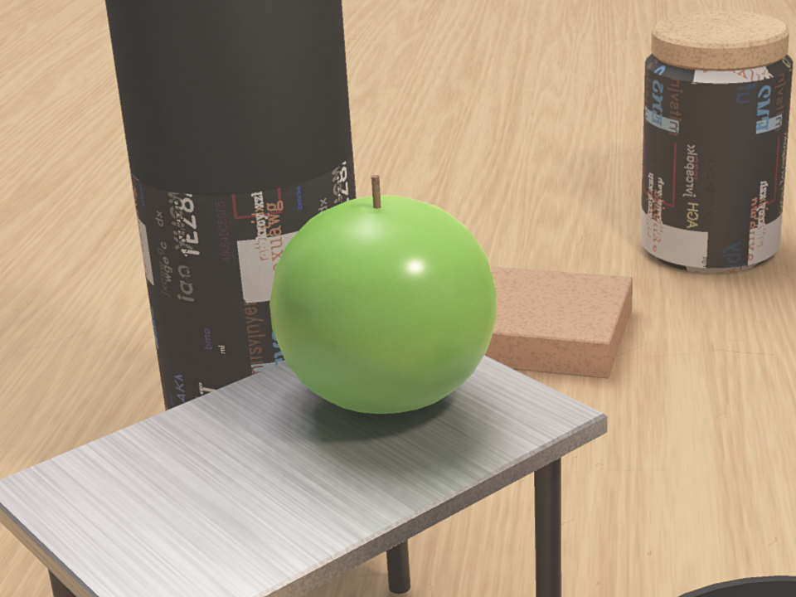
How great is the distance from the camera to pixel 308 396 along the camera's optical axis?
45.3cm

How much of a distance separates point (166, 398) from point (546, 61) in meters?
0.701

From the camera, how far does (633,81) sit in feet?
3.672

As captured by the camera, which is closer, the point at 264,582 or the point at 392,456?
the point at 264,582

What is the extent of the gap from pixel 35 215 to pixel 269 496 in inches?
22.51

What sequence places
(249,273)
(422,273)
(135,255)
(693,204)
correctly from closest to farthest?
(422,273)
(249,273)
(693,204)
(135,255)

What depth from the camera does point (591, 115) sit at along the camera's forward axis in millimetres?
1047

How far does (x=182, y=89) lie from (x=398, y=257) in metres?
0.129

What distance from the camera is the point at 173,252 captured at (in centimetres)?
52.1

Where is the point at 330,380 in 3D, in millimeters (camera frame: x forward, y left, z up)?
(414, 20, -25)

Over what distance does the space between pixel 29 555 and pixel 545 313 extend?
282 mm

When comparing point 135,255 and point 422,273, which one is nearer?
point 422,273

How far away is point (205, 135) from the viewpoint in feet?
1.617

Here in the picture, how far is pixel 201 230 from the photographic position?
0.510m

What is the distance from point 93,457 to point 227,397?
2.01 inches

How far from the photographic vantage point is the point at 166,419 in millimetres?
444

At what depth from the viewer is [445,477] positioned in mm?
405

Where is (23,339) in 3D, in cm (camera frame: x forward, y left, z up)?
(75.3, 20.6, -2.3)

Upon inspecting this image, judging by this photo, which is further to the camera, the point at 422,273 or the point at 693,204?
the point at 693,204

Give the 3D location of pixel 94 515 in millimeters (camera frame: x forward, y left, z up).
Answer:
(397, 88, -63)

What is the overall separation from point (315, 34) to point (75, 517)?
0.647ft

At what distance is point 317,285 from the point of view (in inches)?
16.02

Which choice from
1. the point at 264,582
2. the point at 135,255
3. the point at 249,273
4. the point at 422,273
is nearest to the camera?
the point at 264,582
